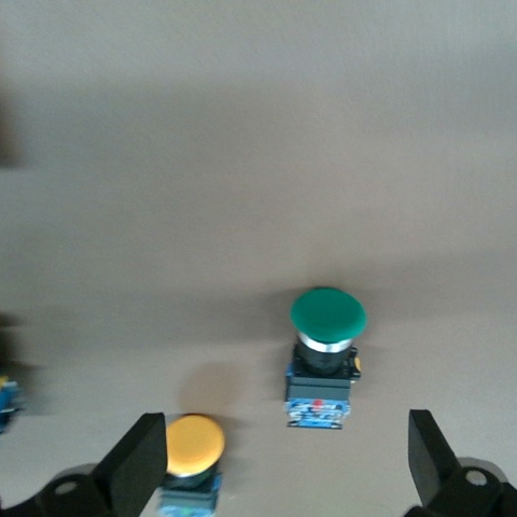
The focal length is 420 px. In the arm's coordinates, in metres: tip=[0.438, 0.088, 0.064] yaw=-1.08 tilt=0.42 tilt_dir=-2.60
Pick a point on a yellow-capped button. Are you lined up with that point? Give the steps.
Yellow-capped button: at (196, 441)
Where the gripper would land: (293, 307)
Offset right in the picture ≈ -0.062 m
Offset up in the picture ≈ -0.082 m
Picture right, in the arm's axes = (cos(yaw), sin(yaw)) = (cos(-1.08), sin(-1.08)) = (0.471, -0.882)
Picture up, in the arm's axes = (-sin(yaw), cos(yaw)) = (0.882, 0.471)
Move = offset right · picture right + offset up · picture up = -0.062 · (0.471, -0.882) + (-0.082) · (0.882, 0.471) = (-0.102, 0.016) m
New position = tip + move = (0.438, 0.088) + (-0.102, 0.016) = (0.336, 0.104) m
Length of the move = √((-0.102)² + 0.016²) = 0.103 m
Lined up (within 0.02 m)? 0.103 ≥ 0.02, so no
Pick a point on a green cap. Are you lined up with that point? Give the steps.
Green cap: at (327, 315)
Where the gripper would land: (293, 307)
Offset right in the picture ≈ 0.018 m
Offset up in the picture ≈ 0.011 m
Picture right, in the arm's axes = (cos(yaw), sin(yaw)) = (cos(-1.08), sin(-1.08)) = (0.471, -0.882)
Picture up, in the arm's axes = (-sin(yaw), cos(yaw)) = (0.882, 0.471)
Move = offset right · picture right + offset up · picture up = 0.018 · (0.471, -0.882) + 0.011 · (0.882, 0.471) = (0.018, -0.011) m
New position = tip + move = (0.438, 0.088) + (0.018, -0.011) = (0.456, 0.077) m
Length of the move = √(0.018² + (-0.011)²) = 0.021 m
Lined up (within 0.02 m)? 0.021 ≥ 0.02, so no
